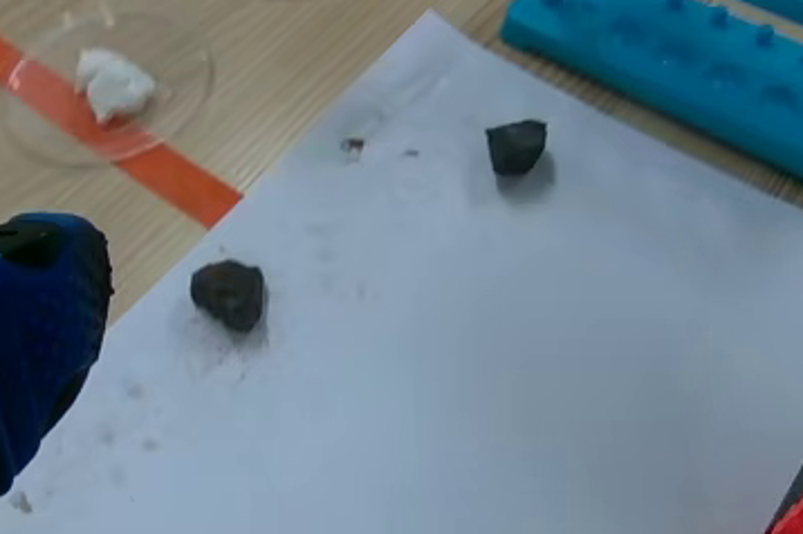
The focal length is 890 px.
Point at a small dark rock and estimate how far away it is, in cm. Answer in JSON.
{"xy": [227, 290], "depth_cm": 29.8}
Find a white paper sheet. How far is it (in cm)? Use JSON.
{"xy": [427, 530], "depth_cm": 26.5}
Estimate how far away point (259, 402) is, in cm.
29.2
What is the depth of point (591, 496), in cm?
26.8
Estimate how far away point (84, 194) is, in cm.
34.8
